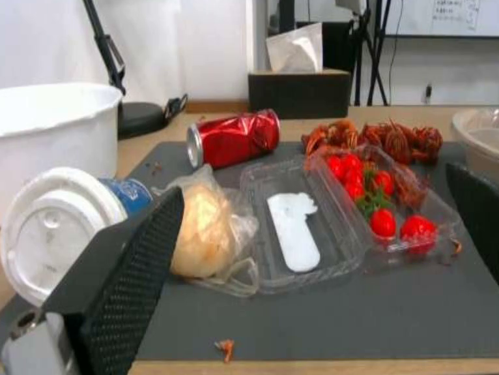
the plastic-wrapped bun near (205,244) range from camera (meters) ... 0.28
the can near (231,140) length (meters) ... 0.15
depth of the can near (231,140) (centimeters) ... 49
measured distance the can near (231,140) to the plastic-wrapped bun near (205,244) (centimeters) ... 22
